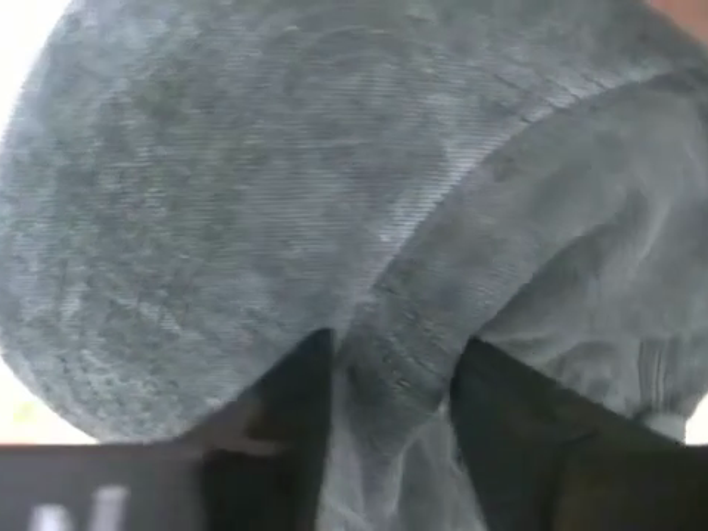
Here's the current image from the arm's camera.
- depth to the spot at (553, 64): 10.0 cm
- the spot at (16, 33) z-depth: 10.3 cm
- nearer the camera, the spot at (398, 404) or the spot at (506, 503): the spot at (506, 503)
